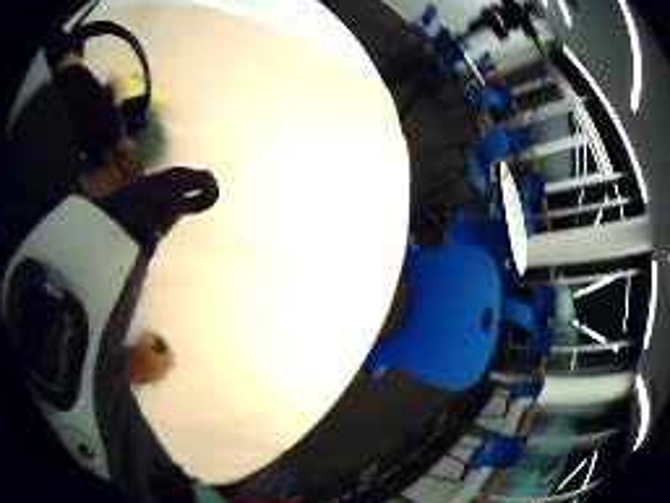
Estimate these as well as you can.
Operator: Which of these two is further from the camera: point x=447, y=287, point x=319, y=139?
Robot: point x=447, y=287
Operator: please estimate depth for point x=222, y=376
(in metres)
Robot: 0.178 m
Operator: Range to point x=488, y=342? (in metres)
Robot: 0.481 m
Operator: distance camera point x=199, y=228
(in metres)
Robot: 0.183 m
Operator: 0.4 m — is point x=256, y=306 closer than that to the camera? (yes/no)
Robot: yes
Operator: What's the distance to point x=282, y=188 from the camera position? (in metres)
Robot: 0.243 m
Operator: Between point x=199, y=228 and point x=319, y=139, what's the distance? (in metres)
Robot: 0.211 m
